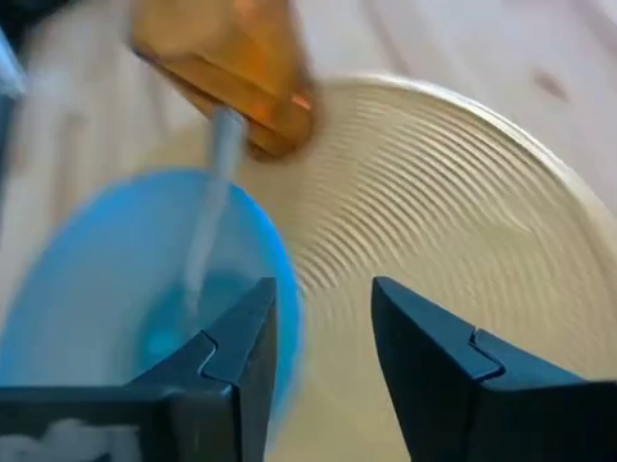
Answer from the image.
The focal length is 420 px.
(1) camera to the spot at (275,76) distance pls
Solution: Roughly 21.9 cm
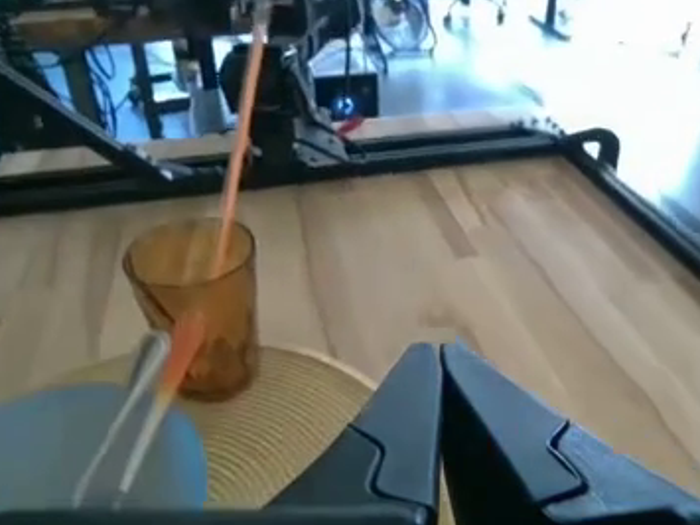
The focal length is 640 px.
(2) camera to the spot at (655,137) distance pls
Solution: Roughly 288.6 cm
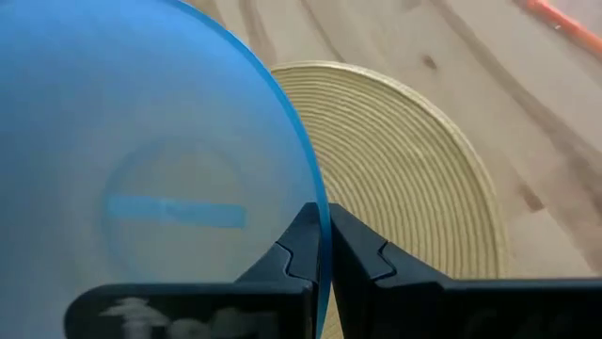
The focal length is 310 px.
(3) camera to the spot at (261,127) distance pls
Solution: Roughly 13.3 cm
